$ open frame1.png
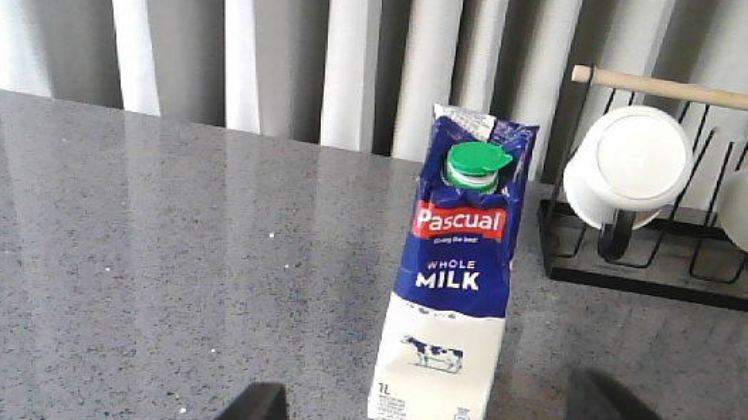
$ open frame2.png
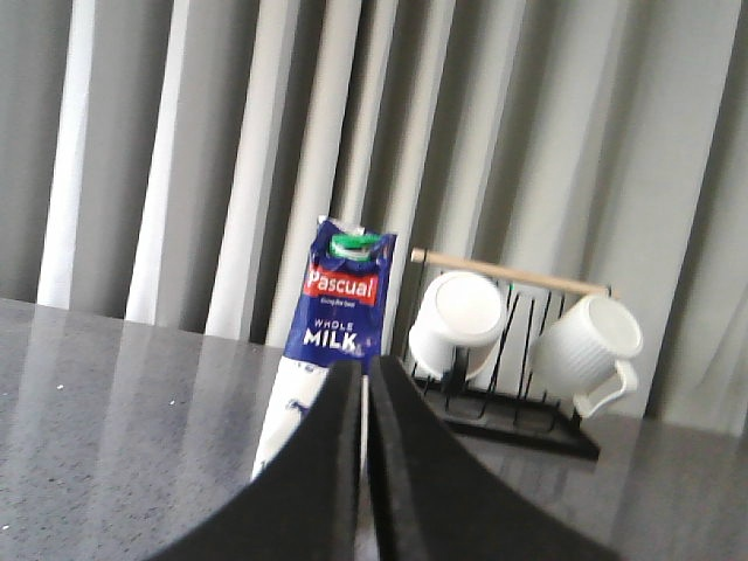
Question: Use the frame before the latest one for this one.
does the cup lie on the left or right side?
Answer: right

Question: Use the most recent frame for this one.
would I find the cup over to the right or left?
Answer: right

